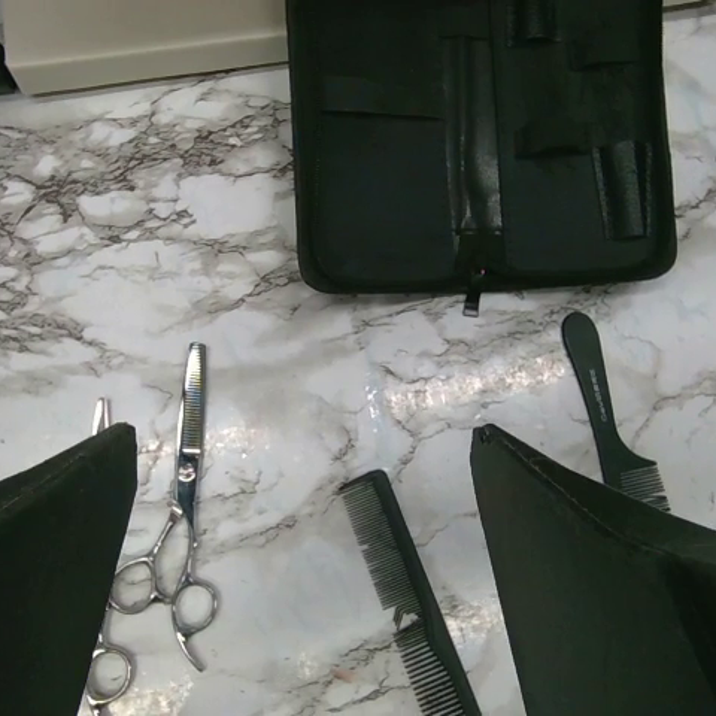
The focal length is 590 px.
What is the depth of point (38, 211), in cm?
33.9
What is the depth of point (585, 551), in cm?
8.4
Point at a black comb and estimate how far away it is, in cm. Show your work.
Location: (425, 648)
Edge pixels: (388, 608), (431, 591)
Apparent span = √((431 - 388)² + (608 - 591)²) = 46 px
Real span ≈ 2.4 cm
Depth = focal length · real span / apparent span = 590 · 2.4 / 46 = 30.8 cm
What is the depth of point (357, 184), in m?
0.322
